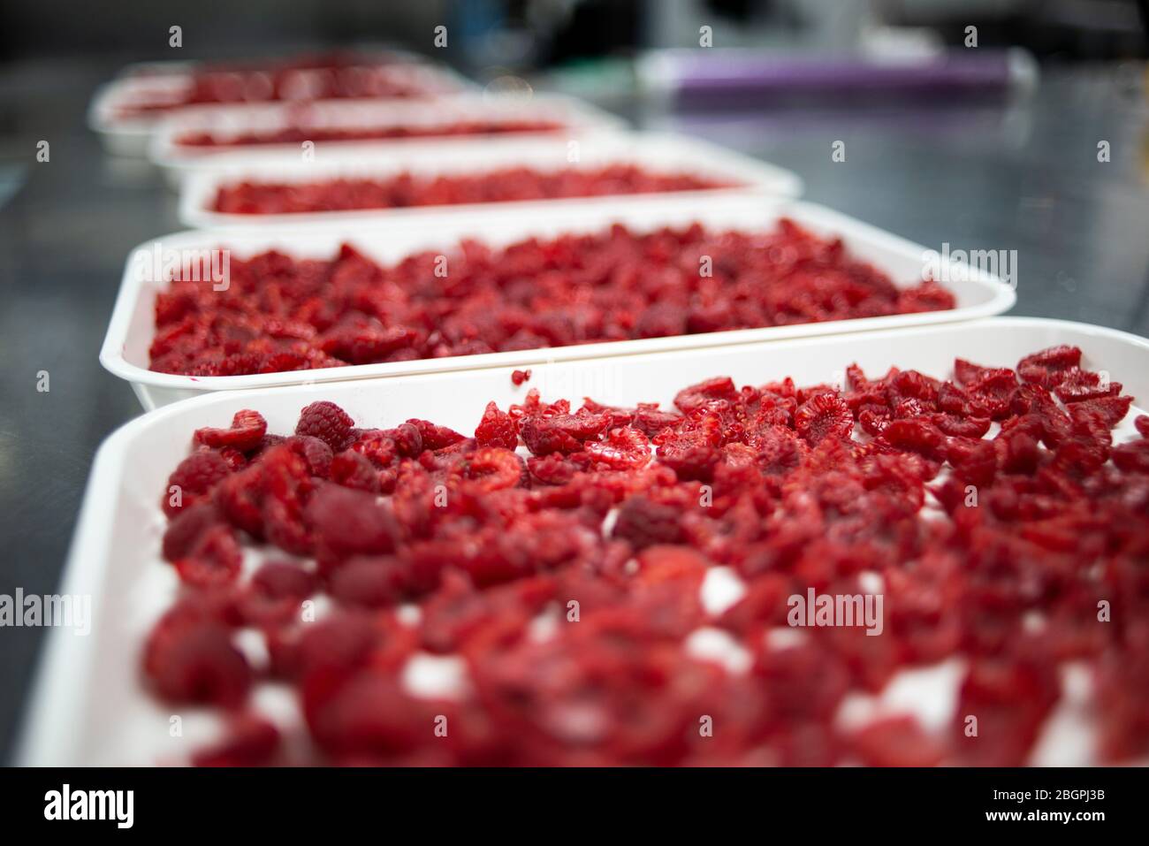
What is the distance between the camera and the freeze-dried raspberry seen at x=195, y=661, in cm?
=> 31.5 centimeters.
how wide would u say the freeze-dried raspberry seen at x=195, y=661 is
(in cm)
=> 2.1 centimeters.
